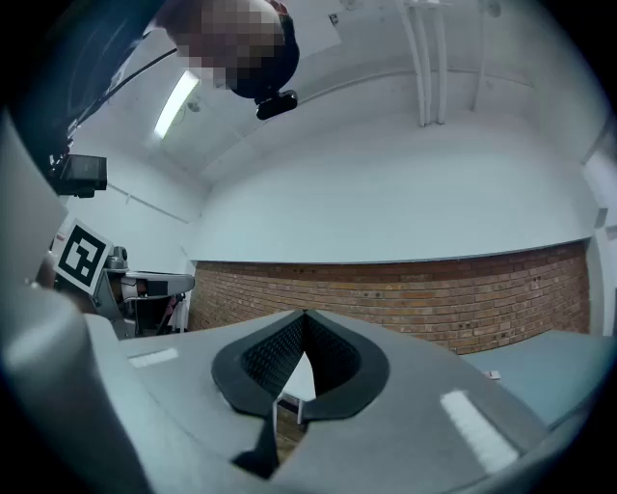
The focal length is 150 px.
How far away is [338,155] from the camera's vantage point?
1.293m

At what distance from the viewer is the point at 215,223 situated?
2065mm

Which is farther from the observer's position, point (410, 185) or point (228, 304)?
point (228, 304)

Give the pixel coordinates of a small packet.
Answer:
[495, 373]

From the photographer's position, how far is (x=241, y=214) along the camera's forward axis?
1.749 meters

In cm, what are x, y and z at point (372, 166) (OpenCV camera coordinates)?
(54.8, -65.5, 108.5)

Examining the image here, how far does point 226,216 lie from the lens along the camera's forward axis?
1.949m

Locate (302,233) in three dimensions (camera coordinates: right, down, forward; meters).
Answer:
(-0.047, -0.091, 1.203)

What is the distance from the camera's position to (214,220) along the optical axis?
2.117 meters

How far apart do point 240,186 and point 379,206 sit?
196.6 centimetres

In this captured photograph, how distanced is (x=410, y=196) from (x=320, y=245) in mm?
748

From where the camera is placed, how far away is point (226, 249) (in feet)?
5.550

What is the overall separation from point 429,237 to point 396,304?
0.478 m

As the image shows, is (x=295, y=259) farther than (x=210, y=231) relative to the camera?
No

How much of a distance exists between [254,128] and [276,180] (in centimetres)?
84.2

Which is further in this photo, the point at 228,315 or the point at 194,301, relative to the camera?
the point at 194,301

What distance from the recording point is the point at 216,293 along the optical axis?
177.2cm

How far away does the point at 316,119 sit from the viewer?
4.533 ft
